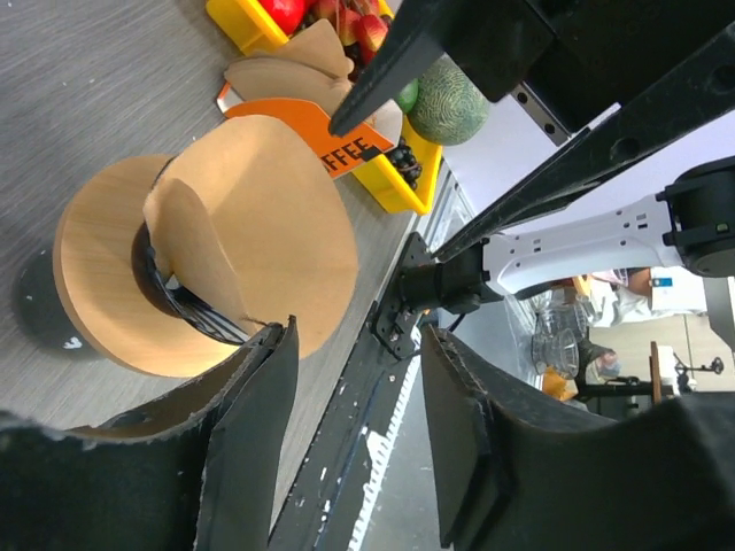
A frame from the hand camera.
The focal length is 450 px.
<question>how far forward must the claw go to be level with the filter seen at (270, 218)</question>
<answer>9.7 centimetres</answer>
<question>Is the filter seen at (270, 218) sitting left or right of the fingertips?</question>
<answer>left</answer>
